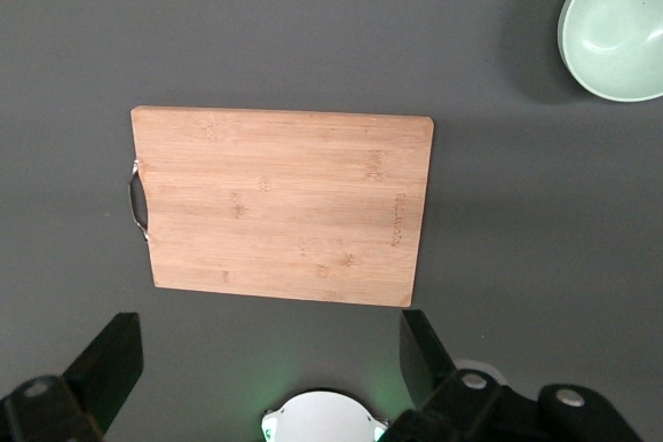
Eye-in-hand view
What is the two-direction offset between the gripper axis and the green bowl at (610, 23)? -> right by 0.300m, up by 0.178m
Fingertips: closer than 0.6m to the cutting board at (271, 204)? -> yes
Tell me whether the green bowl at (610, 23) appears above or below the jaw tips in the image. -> above
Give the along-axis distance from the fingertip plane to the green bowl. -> 0.263m
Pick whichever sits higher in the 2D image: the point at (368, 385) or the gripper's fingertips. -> the gripper's fingertips
